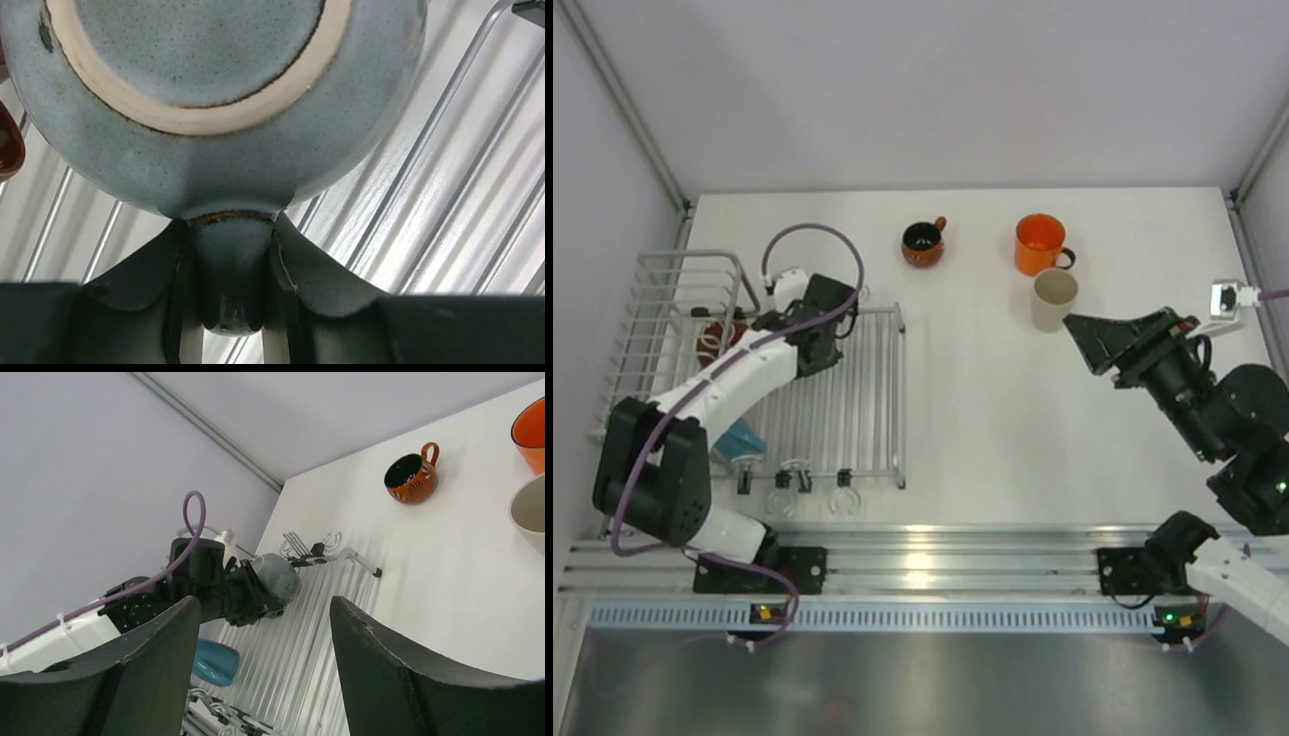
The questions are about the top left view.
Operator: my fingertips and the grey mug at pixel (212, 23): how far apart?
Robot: 8.4 centimeters
